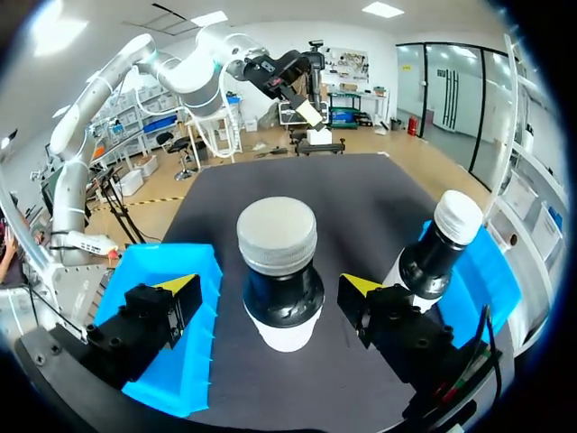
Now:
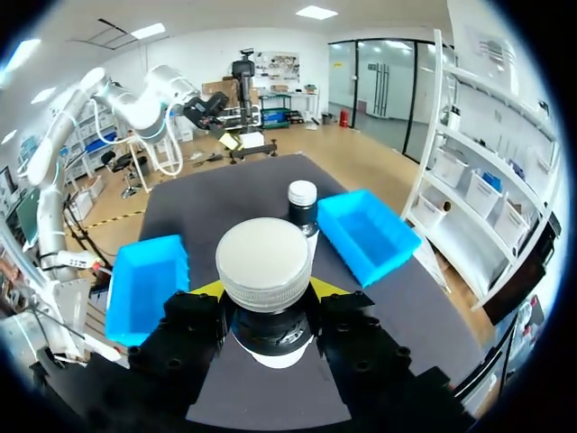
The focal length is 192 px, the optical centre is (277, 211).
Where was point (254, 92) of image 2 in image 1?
[323, 88]
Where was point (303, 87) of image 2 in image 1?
[372, 88]
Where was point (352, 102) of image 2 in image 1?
[421, 110]
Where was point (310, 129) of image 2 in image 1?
[379, 133]
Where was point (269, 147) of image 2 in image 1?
[336, 146]
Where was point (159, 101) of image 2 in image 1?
[212, 61]
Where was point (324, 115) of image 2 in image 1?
[392, 120]
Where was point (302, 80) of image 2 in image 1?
[371, 81]
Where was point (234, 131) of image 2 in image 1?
[301, 126]
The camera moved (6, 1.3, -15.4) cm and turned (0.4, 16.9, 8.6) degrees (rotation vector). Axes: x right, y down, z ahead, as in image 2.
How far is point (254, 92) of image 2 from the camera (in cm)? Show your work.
Same point in image 1: (323, 88)
Lens distortion: too large to triangulate
Estimated depth: about 304.1 cm
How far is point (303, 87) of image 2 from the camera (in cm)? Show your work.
Same point in image 1: (372, 88)
Lens distortion: too large to triangulate
Estimated depth: about 415.8 cm
